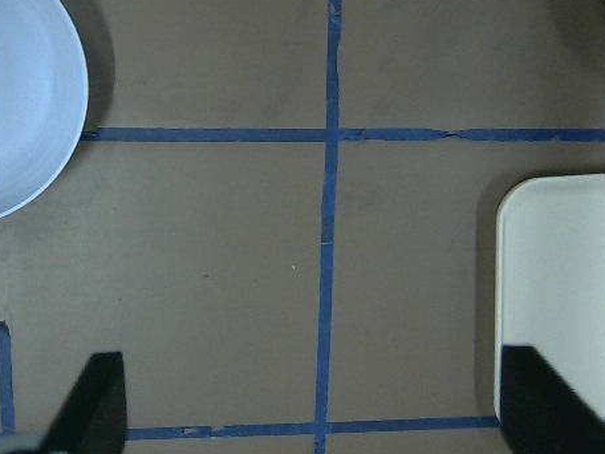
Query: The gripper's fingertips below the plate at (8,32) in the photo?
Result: yes
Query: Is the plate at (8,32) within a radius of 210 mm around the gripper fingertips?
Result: no
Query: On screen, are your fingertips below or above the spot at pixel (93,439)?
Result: above
